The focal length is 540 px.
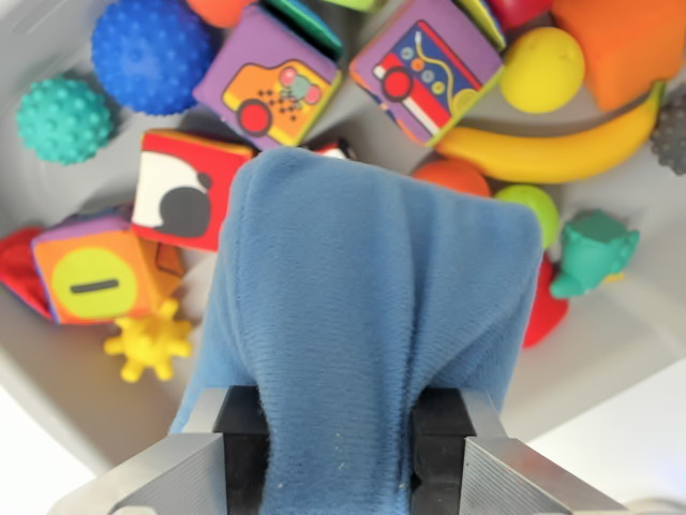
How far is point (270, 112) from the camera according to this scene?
381 millimetres

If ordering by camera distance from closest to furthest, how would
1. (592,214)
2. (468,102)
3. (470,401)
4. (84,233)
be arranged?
(470,401) < (468,102) < (84,233) < (592,214)

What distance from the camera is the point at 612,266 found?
17.67 inches

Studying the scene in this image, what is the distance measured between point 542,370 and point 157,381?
0.357 meters

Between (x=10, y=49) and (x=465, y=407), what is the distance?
43.1cm

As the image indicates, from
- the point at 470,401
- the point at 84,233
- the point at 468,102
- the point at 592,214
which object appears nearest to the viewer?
the point at 470,401

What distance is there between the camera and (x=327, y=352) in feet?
0.335

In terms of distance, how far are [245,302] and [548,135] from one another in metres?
0.411

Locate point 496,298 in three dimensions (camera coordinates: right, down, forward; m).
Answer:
(0.030, 0.008, 0.111)

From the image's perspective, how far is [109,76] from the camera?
39.3cm

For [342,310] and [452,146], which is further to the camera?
[452,146]

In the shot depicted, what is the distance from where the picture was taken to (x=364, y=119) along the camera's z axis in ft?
1.480

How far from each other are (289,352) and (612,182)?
0.443 metres

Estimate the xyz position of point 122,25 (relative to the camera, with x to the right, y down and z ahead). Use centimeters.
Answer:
(-15.8, -16.2, 37.9)

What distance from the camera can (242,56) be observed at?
370 millimetres

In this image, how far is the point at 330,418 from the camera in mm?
99

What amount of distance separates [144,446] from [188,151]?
0.263m

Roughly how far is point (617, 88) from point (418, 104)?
6.42 inches

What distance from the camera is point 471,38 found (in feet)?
1.222

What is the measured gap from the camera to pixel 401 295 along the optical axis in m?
0.107

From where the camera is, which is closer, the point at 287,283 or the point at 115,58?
the point at 287,283

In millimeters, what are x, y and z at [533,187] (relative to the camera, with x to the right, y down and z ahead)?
(149, -59, 444)

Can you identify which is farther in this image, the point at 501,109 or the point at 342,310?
the point at 501,109
